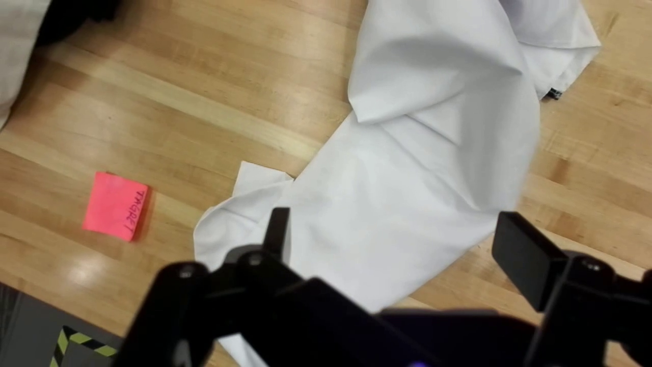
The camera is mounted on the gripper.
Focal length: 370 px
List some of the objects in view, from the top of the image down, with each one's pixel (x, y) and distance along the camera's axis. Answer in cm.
1. white cloth: [439, 138], 41.8 cm
2. pink sticky note: [114, 208], 47.7 cm

